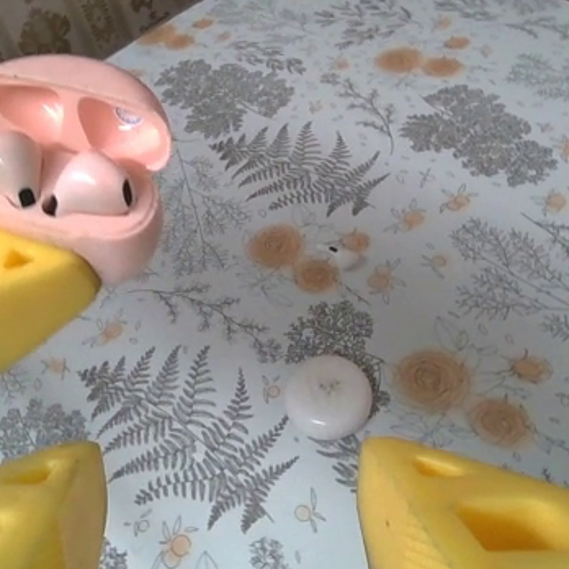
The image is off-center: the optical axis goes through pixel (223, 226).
vector from the fingertips to the smooth earbud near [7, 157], camera axes (x forward, y right, z down), in cm?
[4.1, -4.7, -5.0]
